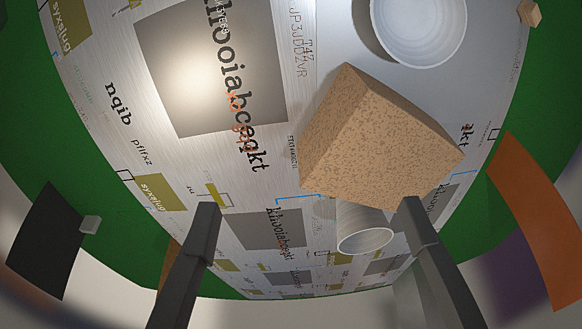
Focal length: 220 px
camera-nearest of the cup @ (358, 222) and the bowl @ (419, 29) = The bowl
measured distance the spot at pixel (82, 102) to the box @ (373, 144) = 40 centimetres
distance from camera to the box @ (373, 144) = 19 centimetres
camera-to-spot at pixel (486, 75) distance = 20 centimetres
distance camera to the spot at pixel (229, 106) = 24 centimetres
